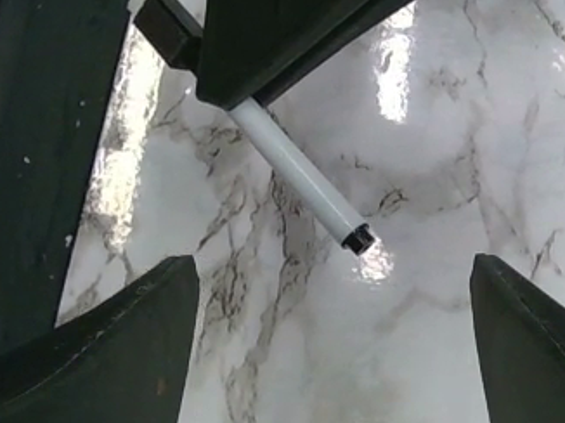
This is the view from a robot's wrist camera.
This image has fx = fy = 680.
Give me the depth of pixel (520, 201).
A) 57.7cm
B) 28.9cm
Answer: B
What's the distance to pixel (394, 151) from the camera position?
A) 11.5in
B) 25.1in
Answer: A
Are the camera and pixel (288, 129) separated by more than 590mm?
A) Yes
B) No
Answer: B
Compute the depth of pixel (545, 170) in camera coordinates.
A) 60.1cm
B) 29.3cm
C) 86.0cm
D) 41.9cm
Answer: B
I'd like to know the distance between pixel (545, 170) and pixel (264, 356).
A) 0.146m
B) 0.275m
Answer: A
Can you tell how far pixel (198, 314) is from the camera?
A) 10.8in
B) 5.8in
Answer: A
